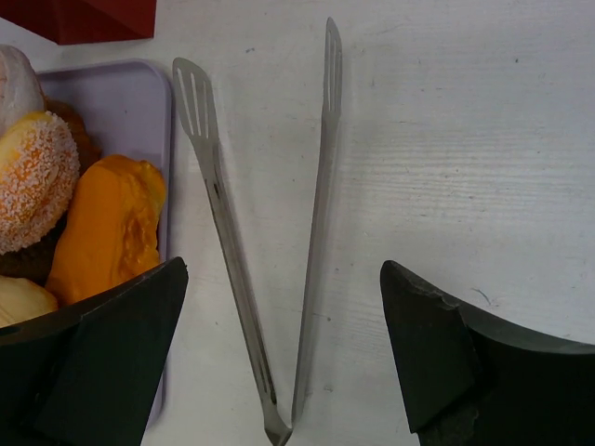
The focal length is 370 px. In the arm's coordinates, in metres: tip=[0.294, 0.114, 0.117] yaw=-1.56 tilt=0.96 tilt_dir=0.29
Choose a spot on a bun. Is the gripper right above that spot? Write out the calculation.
Bun: at (38, 148)
Going straight down, the gripper lands at: (344, 256)
Error right in the image ≈ -0.191 m
Error up in the image ≈ 0.071 m
Image right, in the arm's axes = (cos(yaw), sin(yaw)) = (cos(-1.56), sin(-1.56)) = (0.011, -1.000)
Image up, in the arm's axes = (-sin(yaw), cos(yaw)) = (1.000, 0.011)
Move = error right · image right + error up · image up = -0.191 · (0.011, -1.000) + 0.071 · (1.000, 0.011) = (0.069, 0.192) m
Target = tip + move = (0.294, 0.114) + (0.069, 0.192) = (0.363, 0.306) m
Distance to move = √(0.069² + 0.192²) = 0.204 m
Lined up (within 0.02 m)? 0.204 ≥ 0.02, so no
